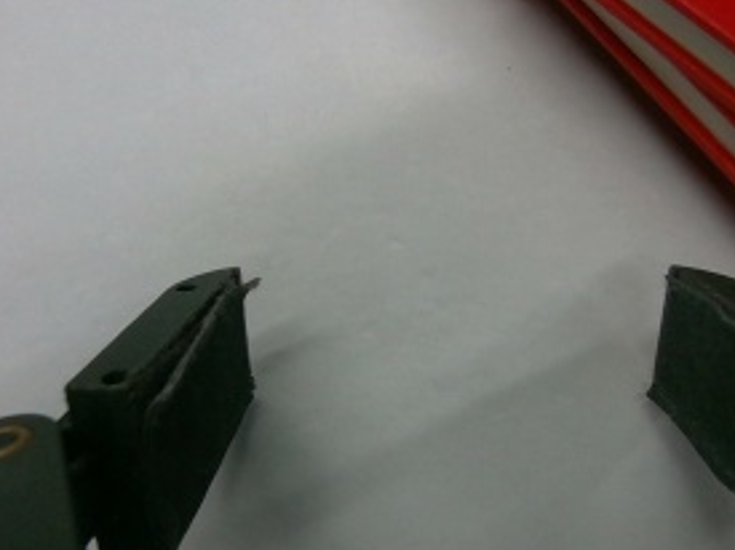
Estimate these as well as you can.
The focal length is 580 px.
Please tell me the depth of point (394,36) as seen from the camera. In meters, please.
0.146 m.
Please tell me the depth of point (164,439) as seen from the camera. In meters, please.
0.067 m.
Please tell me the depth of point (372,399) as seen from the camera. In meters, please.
0.108 m.
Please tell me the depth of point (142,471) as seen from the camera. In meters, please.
0.064 m.
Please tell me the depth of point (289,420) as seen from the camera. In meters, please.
0.107 m.
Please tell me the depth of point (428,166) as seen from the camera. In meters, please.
0.129 m.
